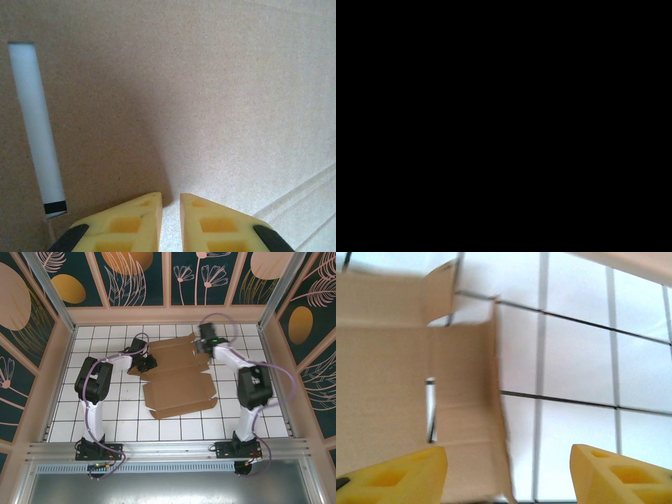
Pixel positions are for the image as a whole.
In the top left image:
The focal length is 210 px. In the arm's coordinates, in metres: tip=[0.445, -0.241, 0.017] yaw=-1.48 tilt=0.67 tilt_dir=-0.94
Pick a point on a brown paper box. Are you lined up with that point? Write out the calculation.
Brown paper box: at (210, 105)
Spot straight below the gripper: (163, 198)
Error right in the picture ≈ 0.028 m
Error up in the picture ≈ 0.043 m
Picture right, in the arm's axes = (cos(yaw), sin(yaw)) = (cos(-1.48), sin(-1.48)) = (0.091, -0.996)
Picture up, in the arm's axes = (-sin(yaw), cos(yaw)) = (0.996, 0.091)
Move = error right · picture right + error up · picture up = 0.028 · (0.091, -0.996) + 0.043 · (0.996, 0.091) = (0.045, -0.024) m
Target = tip + move = (0.445, -0.241) + (0.045, -0.024) = (0.490, -0.265) m
Length of the move = √(0.045² + (-0.024)²) = 0.051 m
Lined up (within 0.02 m)? 0.051 ≥ 0.02, so no
